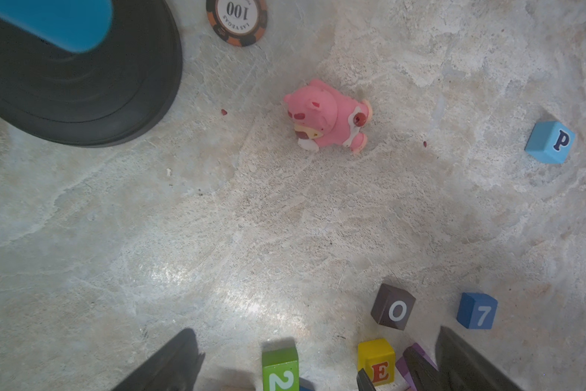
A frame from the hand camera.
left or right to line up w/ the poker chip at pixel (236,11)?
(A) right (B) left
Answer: (B)
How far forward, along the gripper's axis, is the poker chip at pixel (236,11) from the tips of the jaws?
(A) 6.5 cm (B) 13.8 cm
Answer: (B)
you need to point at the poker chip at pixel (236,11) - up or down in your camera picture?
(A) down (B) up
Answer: (B)
